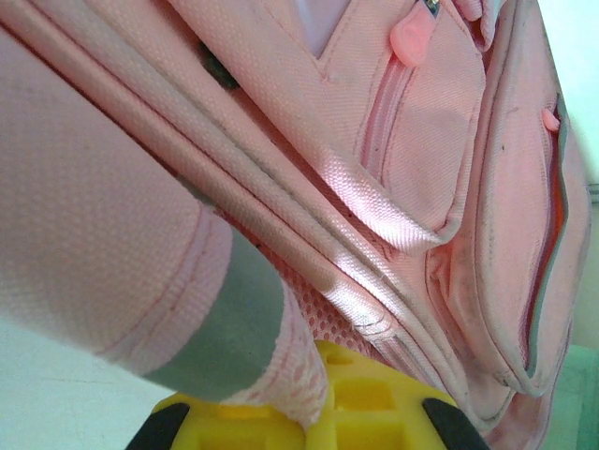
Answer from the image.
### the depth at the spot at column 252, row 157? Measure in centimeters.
9.1 centimeters

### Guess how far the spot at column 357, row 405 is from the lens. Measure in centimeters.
7.1 centimeters

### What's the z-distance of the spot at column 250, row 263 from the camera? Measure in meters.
0.059 meters

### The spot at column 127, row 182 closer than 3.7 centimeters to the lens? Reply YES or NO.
NO

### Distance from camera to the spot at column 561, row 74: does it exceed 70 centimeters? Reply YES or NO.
NO

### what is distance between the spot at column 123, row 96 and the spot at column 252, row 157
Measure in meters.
0.031 meters

